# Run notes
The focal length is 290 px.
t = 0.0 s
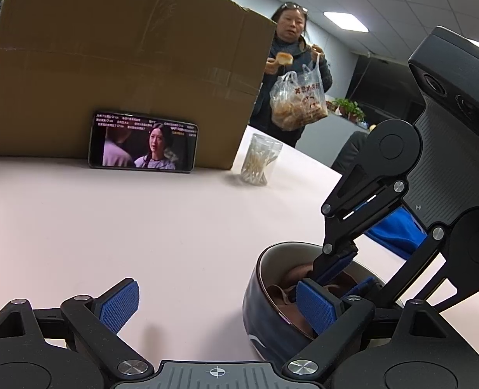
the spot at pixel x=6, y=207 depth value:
8 inches
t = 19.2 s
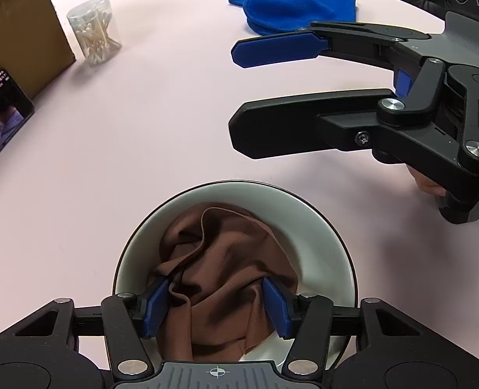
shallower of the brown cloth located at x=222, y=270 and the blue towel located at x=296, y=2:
The brown cloth
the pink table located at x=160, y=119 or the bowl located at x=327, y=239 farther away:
The pink table
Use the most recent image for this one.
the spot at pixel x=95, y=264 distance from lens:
7 inches
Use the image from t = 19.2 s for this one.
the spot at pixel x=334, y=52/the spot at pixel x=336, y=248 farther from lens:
The spot at pixel x=334, y=52
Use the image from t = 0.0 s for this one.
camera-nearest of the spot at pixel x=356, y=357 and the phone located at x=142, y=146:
The spot at pixel x=356, y=357
